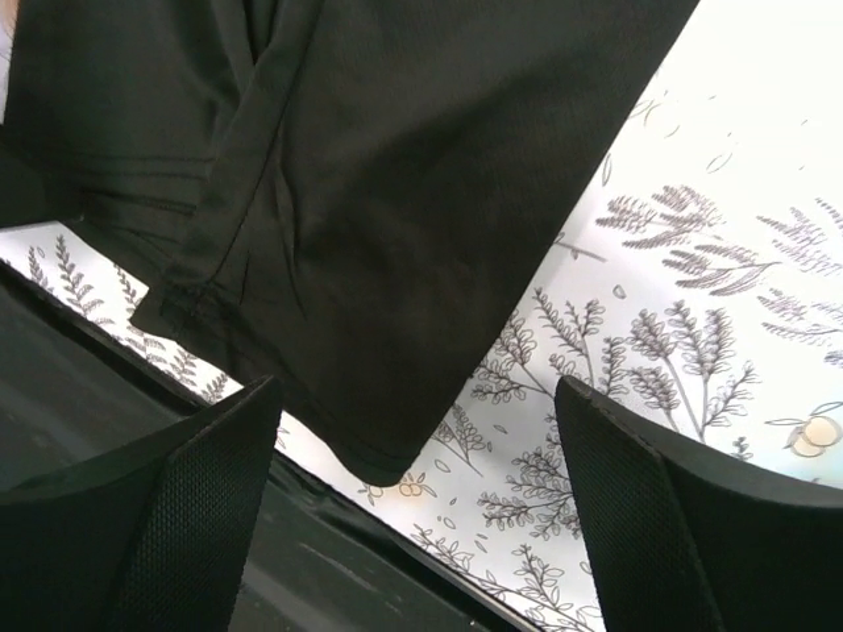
Prompt: Which side of centre, left or right, is the only one the part of the table cover @ column 686, row 290 is absent from?
Response: left

Prompt: To set a cup down as far from the table cover @ column 686, row 290 as possible, which side of the image should it go on, right or left?
Response: left

